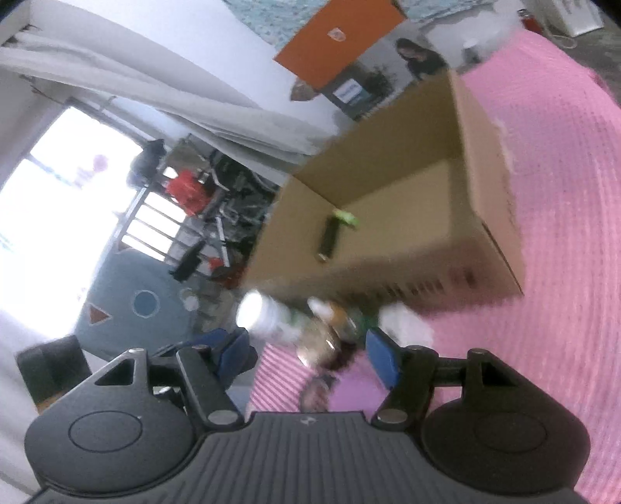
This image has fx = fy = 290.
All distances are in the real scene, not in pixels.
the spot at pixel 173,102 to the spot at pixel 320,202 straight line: 1.053 m
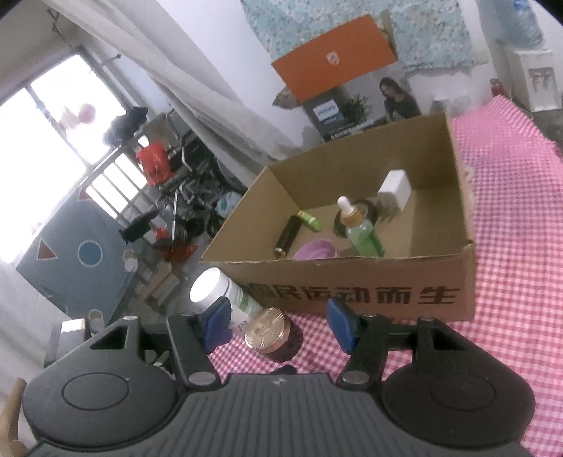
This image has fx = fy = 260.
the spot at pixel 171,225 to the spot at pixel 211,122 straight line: 0.729 m
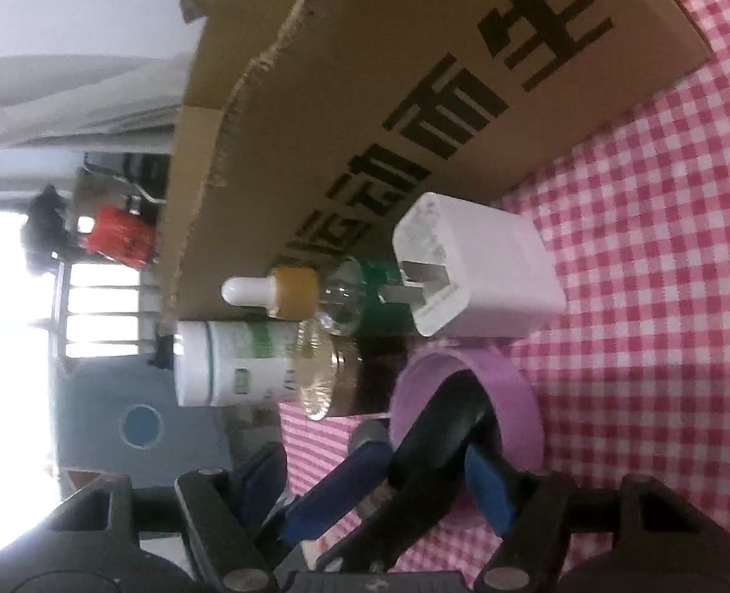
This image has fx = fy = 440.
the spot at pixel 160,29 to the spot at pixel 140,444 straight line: 1.801 m
